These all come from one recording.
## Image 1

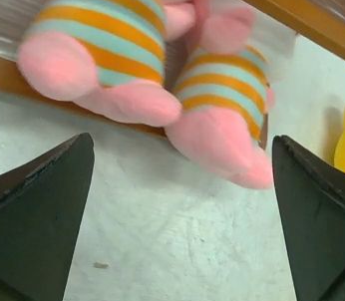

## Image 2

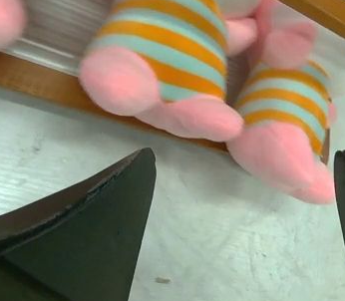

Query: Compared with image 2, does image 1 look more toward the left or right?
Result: right
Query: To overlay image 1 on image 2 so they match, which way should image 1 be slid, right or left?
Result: right
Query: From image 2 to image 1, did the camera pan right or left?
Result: right
